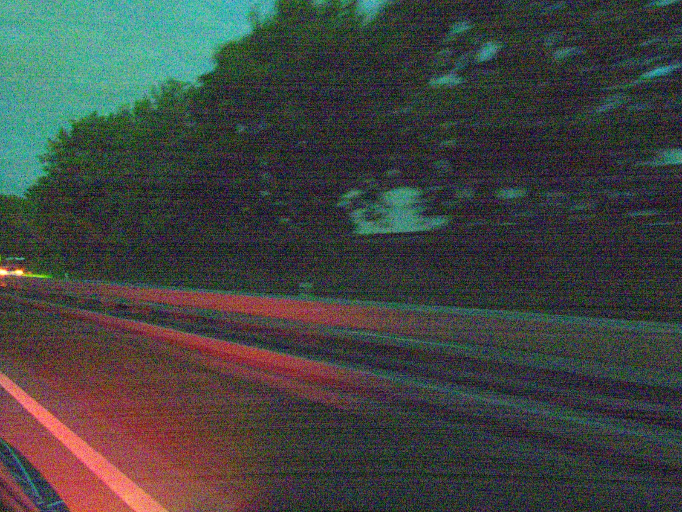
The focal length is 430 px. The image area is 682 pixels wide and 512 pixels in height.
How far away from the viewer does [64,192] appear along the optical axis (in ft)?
137

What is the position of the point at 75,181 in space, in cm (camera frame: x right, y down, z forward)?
(-2545, -699, 4190)

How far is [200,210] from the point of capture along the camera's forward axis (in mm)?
30482

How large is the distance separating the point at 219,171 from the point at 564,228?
18.8 m

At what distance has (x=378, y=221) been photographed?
22879mm

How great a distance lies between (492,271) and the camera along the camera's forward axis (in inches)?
680

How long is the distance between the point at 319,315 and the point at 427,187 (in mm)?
7867

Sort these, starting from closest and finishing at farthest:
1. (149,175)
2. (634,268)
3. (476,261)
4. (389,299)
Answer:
(634,268), (476,261), (389,299), (149,175)

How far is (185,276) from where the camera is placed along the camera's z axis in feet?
113

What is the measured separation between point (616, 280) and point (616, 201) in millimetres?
2689

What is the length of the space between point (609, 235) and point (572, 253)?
68.9 inches

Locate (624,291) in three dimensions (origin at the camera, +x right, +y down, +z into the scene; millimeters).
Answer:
(9224, 1119, 13473)

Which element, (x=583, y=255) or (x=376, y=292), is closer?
(x=583, y=255)

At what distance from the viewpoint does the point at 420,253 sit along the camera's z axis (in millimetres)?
21727

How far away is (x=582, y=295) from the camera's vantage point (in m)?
14.4

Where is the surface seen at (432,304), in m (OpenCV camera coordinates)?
(3.80, 1.98, 17.55)

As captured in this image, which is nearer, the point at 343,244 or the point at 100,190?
the point at 343,244

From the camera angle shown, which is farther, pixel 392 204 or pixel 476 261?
pixel 392 204

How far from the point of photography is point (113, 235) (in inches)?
1781

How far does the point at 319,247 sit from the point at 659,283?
50.5ft

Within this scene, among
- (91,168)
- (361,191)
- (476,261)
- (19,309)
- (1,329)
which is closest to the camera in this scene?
(1,329)

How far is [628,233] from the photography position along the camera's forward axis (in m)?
17.0

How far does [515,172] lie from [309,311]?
887 cm
